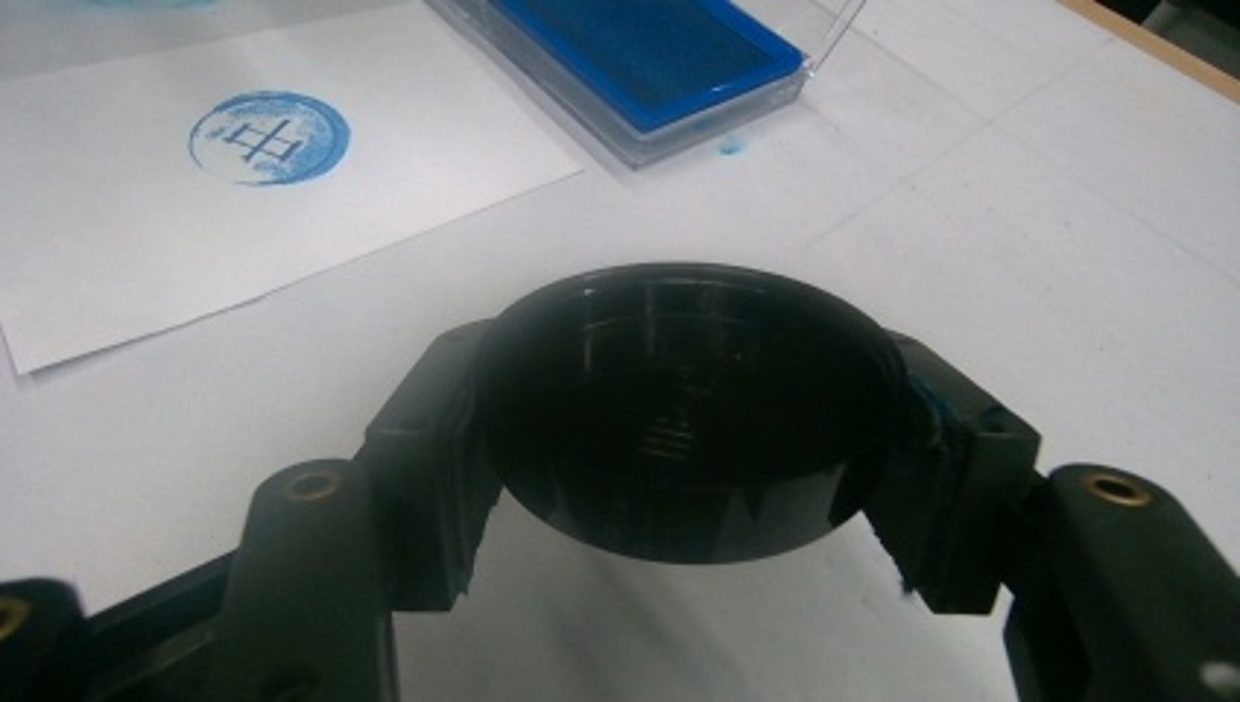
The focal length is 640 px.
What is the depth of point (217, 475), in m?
0.130
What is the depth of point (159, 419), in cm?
13.4
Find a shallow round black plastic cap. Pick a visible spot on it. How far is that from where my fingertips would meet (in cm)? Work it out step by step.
Where the fingertips would meet: at (669, 387), depth: about 11.2 cm
Shallow round black plastic cap: at (691, 384), depth: about 8.5 cm
Ahead = object depth - fingertip depth = 8.5 - 11.2 = -2.7 cm
Right of the fingertips: about 0.1 cm
Down from the fingertips: about -0.2 cm
Distance = sqrt(ahead^2 + right^2 + down^2) = sqrt((-2.7)^2 + 0.1^2 + (-0.2)^2) = 2.7 cm
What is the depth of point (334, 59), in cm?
21.0
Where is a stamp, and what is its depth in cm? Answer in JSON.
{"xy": [270, 138], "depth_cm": 18.5}
